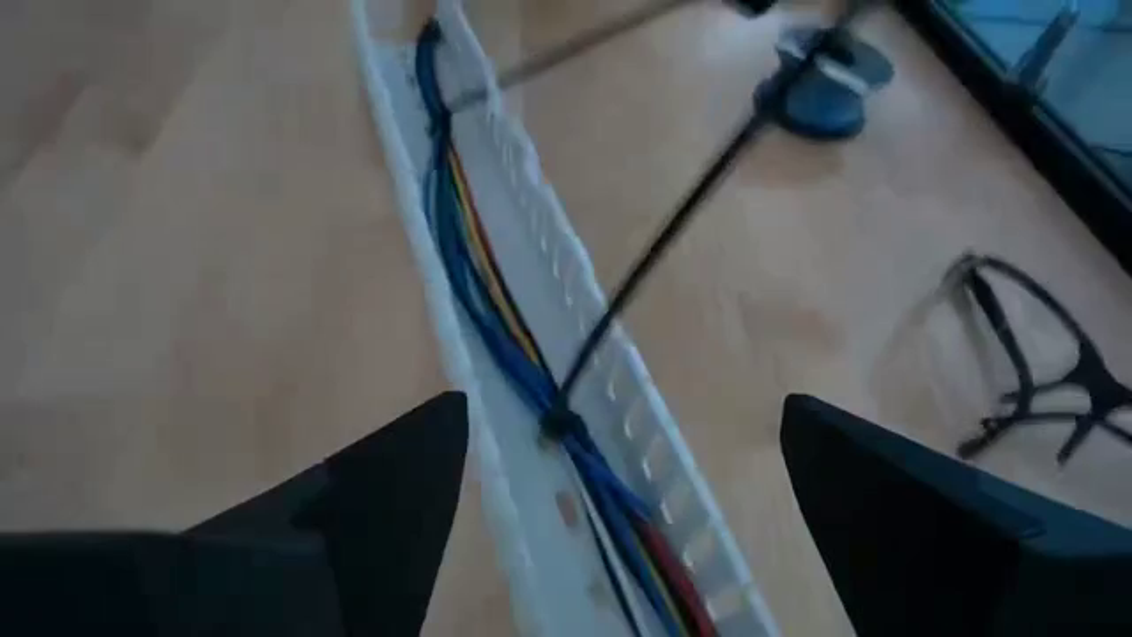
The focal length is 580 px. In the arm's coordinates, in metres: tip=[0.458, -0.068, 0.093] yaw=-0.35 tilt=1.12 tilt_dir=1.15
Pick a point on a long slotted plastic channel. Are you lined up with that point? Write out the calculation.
Long slotted plastic channel: at (549, 551)
Spot straight below the gripper: (565, 585)
Error right in the image ≈ -0.006 m
Error up in the image ≈ 0.010 m
Image right, in the arm's axes = (cos(yaw), sin(yaw)) = (cos(-0.35), sin(-0.35)) = (0.939, -0.343)
Image up, in the arm's axes = (-sin(yaw), cos(yaw)) = (0.343, 0.939)
Move = error right × image right + error up × image up = -0.006 × (0.939, -0.343) + 0.010 × (0.343, 0.939) = (-0.002, 0.011) m
Target = tip + move = (0.458, -0.068) + (-0.002, 0.011) = (0.456, -0.057) m
Distance to move = √((-0.002)² + 0.011²) = 0.011 m
Lined up (within 0.02 m)? 0.011 < 0.02, so yes
